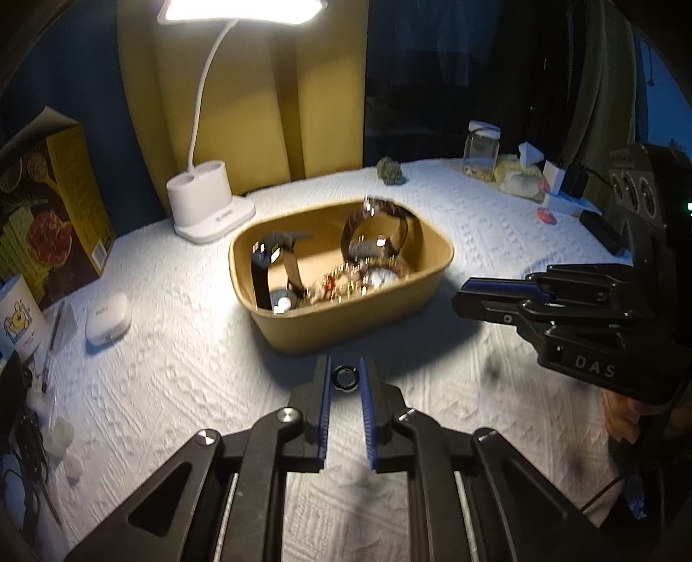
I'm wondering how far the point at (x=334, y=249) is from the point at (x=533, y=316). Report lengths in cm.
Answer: 19.7 centimetres
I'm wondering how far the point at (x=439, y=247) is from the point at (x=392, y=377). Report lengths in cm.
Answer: 11.1 centimetres
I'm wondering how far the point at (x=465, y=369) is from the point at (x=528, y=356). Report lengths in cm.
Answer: 6.7 centimetres
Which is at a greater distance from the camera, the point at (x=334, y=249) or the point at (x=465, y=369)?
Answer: the point at (x=334, y=249)
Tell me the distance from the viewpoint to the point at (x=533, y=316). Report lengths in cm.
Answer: 10.4 centimetres
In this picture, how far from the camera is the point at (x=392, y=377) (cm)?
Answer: 17.8 centimetres
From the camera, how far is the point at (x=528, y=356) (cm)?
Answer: 18.2 centimetres
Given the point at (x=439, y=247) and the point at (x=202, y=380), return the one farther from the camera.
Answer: the point at (x=439, y=247)
